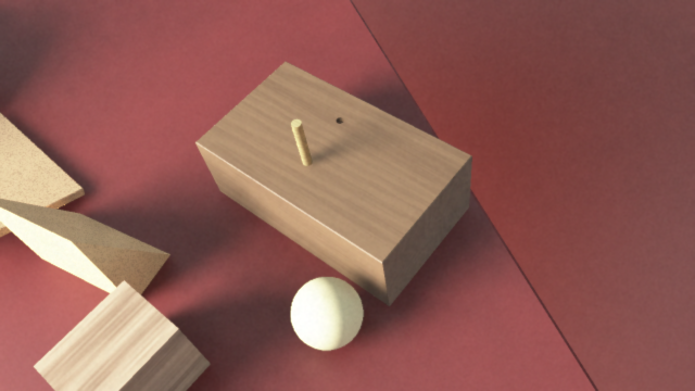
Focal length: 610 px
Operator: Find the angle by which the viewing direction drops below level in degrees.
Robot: 55 degrees
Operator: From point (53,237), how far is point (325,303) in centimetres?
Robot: 13.3 centimeters
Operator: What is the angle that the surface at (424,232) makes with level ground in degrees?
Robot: 90 degrees
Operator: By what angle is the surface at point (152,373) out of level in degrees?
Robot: 90 degrees
